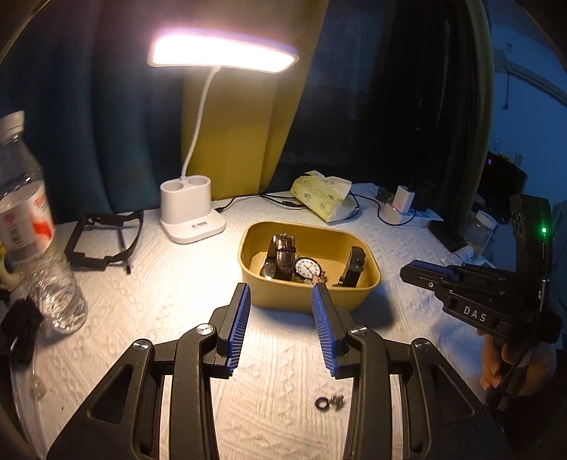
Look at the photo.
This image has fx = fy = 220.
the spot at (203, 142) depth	36 centimeters
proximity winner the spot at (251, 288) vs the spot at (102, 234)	the spot at (251, 288)
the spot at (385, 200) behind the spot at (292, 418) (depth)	43 centimeters
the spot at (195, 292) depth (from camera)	24 centimeters
